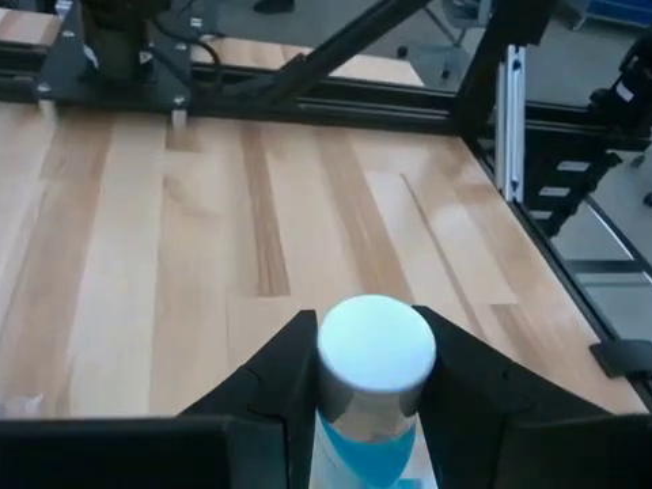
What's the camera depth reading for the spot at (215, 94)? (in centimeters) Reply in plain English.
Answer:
The spot at (215, 94) is at a depth of 41.2 centimeters.
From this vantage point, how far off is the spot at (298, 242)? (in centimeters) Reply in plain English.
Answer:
The depth of the spot at (298, 242) is 33.3 centimeters.
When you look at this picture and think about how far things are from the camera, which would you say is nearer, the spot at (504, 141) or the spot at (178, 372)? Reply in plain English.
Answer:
When the spot at (504, 141) and the spot at (178, 372) are compared by distance to the camera, the closer is the spot at (178, 372).
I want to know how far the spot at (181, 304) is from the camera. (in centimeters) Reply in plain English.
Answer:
The distance between the lens and the spot at (181, 304) is 27.5 centimeters.
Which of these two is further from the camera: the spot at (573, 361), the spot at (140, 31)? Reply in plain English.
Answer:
Of the spot at (573, 361) and the spot at (140, 31), the one with the larger depth is the spot at (140, 31).
